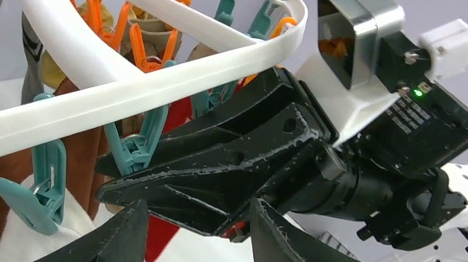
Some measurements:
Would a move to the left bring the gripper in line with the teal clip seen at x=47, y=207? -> yes
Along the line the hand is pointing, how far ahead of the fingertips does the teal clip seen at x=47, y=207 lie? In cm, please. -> 0.8
